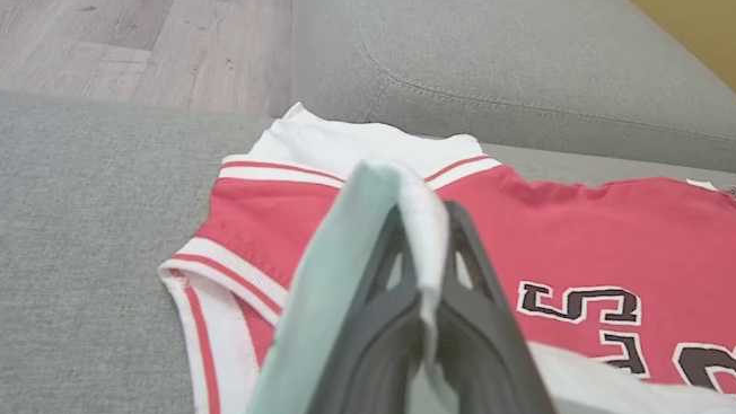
Give me the depth of the surface at (151, 21). Use cm. Roughly is fine. Use a full sentence. Along the camera's viewing axis, the surface at (151, 21) is 118 centimetres out.
Check which of the surface at (535, 256) and the grey sofa seat at (471, 36) is farther from the camera. Use a full sentence. If it isn't there, say missing. Between the grey sofa seat at (471, 36) and the surface at (535, 256), the one that lies farther from the camera is the grey sofa seat at (471, 36).
The garment at (717, 274): more than 73 centimetres from the lens or not? Answer yes or no. If it isn't there, say missing. No
